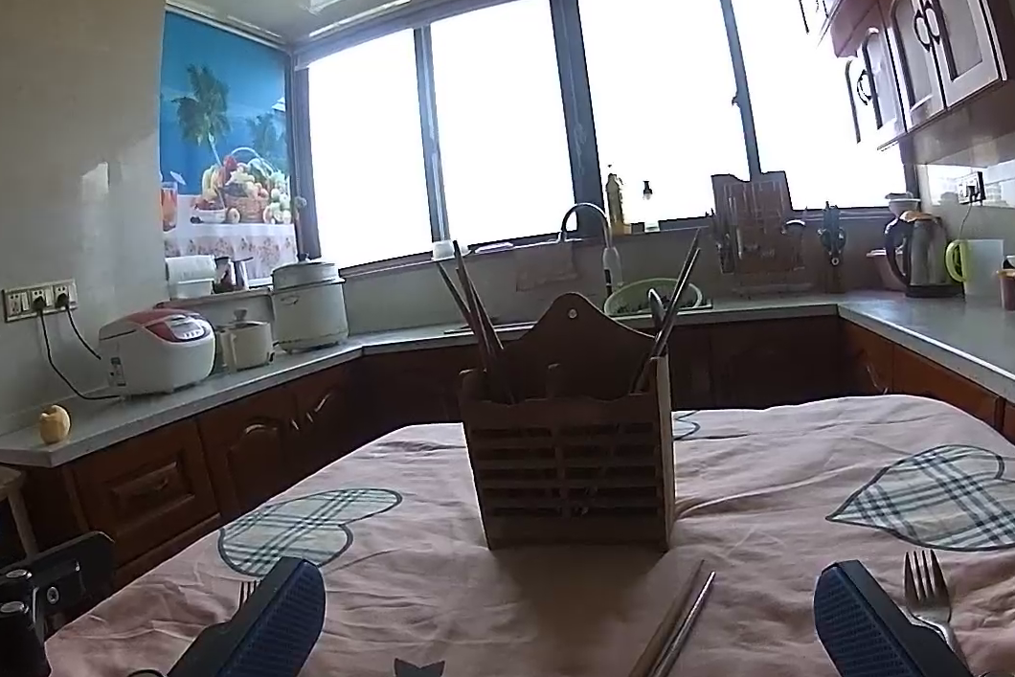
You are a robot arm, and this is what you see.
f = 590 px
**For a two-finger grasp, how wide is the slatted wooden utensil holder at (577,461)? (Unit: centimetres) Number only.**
15.2

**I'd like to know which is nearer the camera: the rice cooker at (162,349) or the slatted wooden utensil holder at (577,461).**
slatted wooden utensil holder

